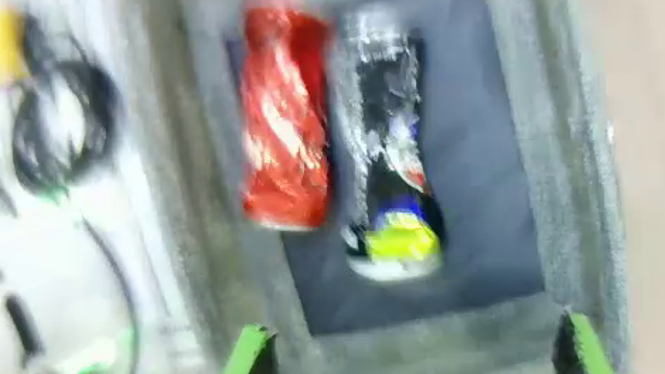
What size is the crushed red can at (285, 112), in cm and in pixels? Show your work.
Real size ≈ 12.2 cm
Opposite edges: (285, 4), (285, 228)
Size in pixels = 228 - 4 = 224 px
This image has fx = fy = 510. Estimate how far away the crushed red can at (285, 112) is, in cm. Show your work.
Depth = focal length * real size / size in pixels = 510 * 12.2 / 224 = 27.8 cm
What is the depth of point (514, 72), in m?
0.290
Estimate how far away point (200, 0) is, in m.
0.286
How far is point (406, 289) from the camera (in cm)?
32.3
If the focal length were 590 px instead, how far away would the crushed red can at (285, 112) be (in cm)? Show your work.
Depth = focal length * real size / size in pixels = 590 * 12.2 / 224 = 32.1 cm
